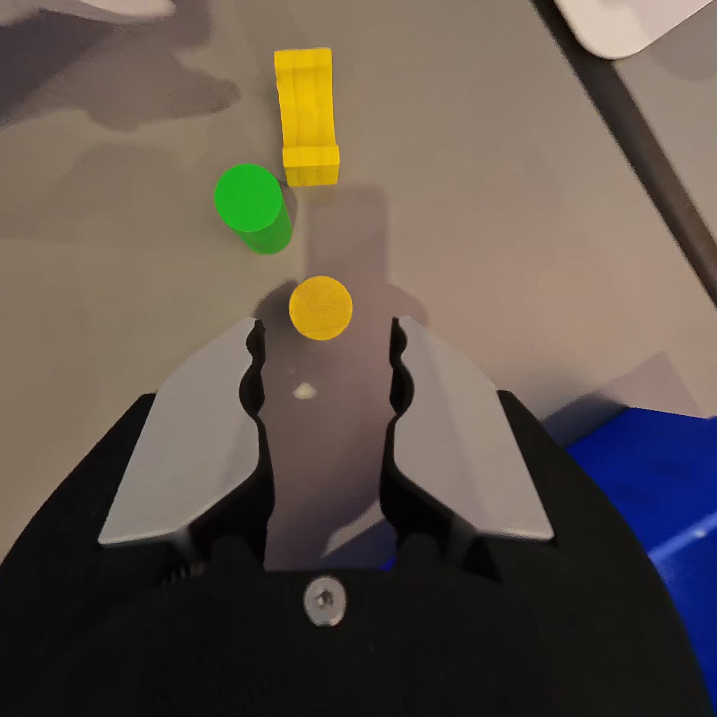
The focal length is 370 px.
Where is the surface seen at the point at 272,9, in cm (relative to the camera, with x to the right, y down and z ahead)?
(-5.3, -21.0, 20.8)

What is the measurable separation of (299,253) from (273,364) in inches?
2.84

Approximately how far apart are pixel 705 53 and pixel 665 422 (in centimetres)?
23.1

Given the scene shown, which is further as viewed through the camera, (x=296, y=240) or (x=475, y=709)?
(x=296, y=240)

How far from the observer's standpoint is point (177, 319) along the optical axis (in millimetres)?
223

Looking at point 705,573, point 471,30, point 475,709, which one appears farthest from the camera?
point 705,573

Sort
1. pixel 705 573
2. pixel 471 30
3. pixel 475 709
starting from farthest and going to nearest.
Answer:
pixel 705 573 > pixel 471 30 > pixel 475 709

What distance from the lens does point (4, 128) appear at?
0.653 ft

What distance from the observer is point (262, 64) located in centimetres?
21.1

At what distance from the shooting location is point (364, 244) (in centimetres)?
23.1

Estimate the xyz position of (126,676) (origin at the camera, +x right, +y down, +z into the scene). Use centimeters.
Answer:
(-2.8, 3.7, 4.3)

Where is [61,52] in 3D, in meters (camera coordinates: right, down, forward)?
(-0.177, -0.183, 0.198)

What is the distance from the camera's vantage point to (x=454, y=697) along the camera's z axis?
4.5 cm

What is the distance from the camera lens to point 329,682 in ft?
0.147

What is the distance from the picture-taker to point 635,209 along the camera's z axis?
0.247m

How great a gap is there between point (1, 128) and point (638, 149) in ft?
1.287

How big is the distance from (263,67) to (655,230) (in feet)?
0.878

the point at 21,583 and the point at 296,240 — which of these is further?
the point at 296,240

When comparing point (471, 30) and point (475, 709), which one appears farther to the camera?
point (471, 30)

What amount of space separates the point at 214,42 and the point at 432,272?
7.54 inches

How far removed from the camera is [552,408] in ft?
0.843

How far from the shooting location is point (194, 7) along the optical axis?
20.3 centimetres

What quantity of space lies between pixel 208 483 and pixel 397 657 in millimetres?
42
